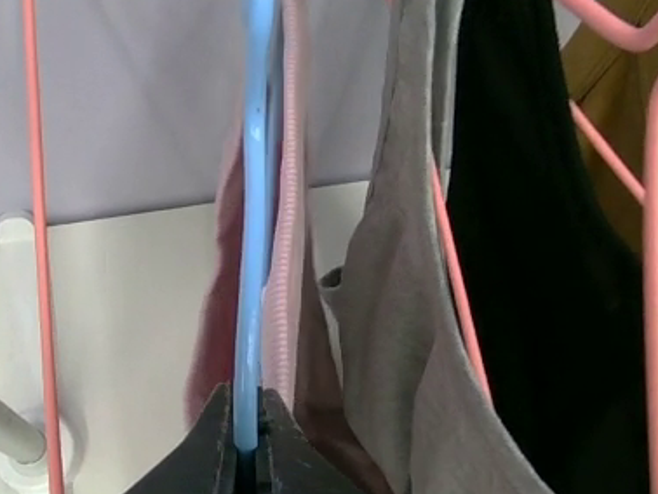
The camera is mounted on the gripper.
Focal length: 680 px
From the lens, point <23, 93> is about 15.6 inches away.
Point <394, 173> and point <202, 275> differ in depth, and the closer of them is point <394, 173>.
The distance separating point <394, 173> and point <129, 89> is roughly 8.8 inches.
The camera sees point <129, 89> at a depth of 16.5 inches.
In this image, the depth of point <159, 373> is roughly 19.8 inches.
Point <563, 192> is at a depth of 11.1 inches.
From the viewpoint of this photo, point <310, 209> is 23.1 inches away.
